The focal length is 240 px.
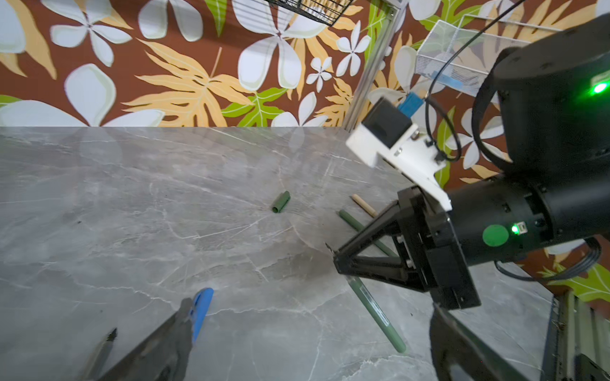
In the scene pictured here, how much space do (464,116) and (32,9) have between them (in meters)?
0.847

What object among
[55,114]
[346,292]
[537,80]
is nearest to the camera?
[537,80]

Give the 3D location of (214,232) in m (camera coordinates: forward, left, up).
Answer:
(0.354, 0.131, -0.057)

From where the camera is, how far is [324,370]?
0.264m

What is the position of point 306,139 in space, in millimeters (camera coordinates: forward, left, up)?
(701, -4, 140)

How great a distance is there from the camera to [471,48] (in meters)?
0.587

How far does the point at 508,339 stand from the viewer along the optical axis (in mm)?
379

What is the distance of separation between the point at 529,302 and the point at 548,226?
46.2cm

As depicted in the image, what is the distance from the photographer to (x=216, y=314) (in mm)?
273

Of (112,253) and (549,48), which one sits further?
(112,253)

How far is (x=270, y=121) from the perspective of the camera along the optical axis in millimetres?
687

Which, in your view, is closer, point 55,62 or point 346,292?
point 346,292

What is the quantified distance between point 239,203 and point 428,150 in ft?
1.027

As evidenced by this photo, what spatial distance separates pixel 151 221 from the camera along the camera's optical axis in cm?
33.5

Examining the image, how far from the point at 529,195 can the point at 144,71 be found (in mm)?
566

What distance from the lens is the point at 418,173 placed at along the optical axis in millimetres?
180

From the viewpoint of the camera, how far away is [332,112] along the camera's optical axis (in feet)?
2.716
